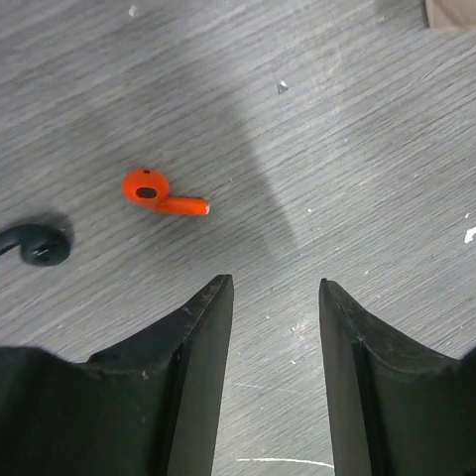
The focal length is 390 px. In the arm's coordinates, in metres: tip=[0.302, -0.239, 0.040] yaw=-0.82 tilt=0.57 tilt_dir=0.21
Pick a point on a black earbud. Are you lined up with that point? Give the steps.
Black earbud: at (45, 245)
Going straight down, the gripper lands at: (257, 258)
Error right in the picture ≈ -0.078 m
Error up in the picture ≈ 0.021 m
Picture right, in the arm's axes = (cos(yaw), sin(yaw)) = (cos(-0.82), sin(-0.82)) = (0.682, -0.731)
Picture up, in the arm's axes = (-sin(yaw), cos(yaw)) = (0.731, 0.682)
Move = error right × picture right + error up × picture up = -0.078 × (0.682, -0.731) + 0.021 × (0.731, 0.682) = (-0.038, 0.071) m
New position = tip + move = (0.302, -0.239) + (-0.038, 0.071) = (0.264, -0.168) m
Length of the move = √((-0.038)² + 0.071²) = 0.081 m
Lined up (within 0.02 m)? 0.081 ≥ 0.02, so no
